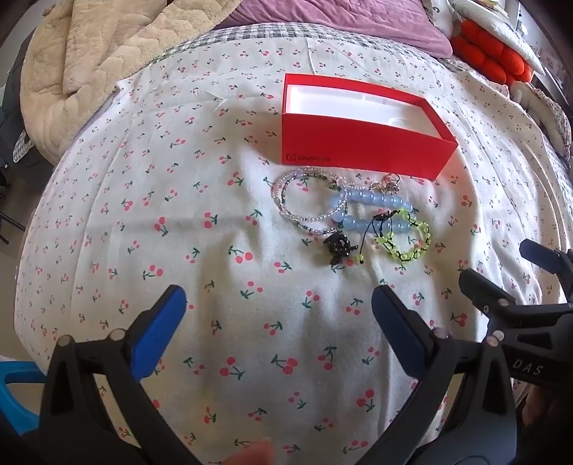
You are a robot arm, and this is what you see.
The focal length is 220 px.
Q1. I'd like to know the distance between the open red box near (362, 146) and point (140, 98). In centimetres, please. Use a full sentence.
A1. The vector from the open red box near (362, 146) to point (140, 98) has a length of 40.5 centimetres.

Q2. Please estimate how far the small black charm near (336, 245) lies from point (168, 219). In centimetres, please. Use a full sentence.
A2. Going straight from the small black charm near (336, 245) to point (168, 219) covers 14.3 centimetres.

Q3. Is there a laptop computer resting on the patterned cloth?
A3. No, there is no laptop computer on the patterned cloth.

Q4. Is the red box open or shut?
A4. The red box is open.

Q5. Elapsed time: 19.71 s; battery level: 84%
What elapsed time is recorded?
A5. 19.71 s

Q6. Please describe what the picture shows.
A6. Black robotic grippers with blue pads are positioned over a white cloth with a red cherry print, on which a red box and several bracelets have been placed.

Q7. How big is the depth gap between point (140, 98) and point (330, 264) in centimetres? Answer in a sentence.
A7. The distance from the camera to point (140, 98) minus the distance to point (330, 264) comes out to 14.9 centimetres.

